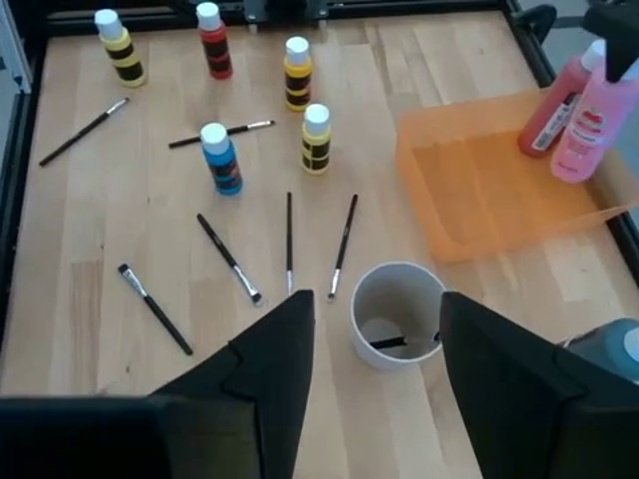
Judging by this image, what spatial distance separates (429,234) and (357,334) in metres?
0.20

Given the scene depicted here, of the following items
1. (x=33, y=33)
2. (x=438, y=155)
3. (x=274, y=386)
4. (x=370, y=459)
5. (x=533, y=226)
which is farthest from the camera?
(x=33, y=33)

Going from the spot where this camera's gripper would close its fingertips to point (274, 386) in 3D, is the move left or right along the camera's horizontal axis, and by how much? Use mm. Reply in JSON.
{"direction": "left", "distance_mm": 23}

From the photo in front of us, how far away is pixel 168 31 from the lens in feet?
2.17

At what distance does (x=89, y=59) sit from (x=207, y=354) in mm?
468

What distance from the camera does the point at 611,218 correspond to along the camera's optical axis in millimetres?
533

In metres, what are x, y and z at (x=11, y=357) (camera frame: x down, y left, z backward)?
(0.120, 0.314, -0.456)

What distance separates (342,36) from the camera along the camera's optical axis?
0.67 meters

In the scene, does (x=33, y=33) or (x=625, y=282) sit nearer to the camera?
(x=625, y=282)

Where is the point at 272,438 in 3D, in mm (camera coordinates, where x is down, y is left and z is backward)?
(31, 7, -67)

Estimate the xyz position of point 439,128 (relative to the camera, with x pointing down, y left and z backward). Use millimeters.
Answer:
(-147, -160, -564)

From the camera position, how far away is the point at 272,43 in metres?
0.66

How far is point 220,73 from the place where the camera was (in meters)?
0.61

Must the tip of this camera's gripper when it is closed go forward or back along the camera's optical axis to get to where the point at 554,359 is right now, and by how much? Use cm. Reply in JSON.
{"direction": "back", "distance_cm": 4.1}

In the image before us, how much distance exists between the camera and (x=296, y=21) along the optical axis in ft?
2.21

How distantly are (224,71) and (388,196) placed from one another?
293 mm

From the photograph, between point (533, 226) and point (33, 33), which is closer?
point (533, 226)

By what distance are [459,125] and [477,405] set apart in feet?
1.78

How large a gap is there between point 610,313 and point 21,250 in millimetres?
682

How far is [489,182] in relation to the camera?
56.0 centimetres

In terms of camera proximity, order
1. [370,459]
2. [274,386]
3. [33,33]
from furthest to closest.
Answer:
[33,33]
[370,459]
[274,386]

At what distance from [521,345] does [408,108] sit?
58.2 centimetres

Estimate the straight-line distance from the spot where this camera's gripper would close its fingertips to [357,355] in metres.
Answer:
0.37

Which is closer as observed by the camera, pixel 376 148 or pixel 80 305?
pixel 80 305

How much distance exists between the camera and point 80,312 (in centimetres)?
47.6

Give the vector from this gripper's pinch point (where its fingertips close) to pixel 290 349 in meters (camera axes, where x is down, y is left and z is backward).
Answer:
(0.002, 0.021, 0.031)

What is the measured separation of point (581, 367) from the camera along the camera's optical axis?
6.5cm
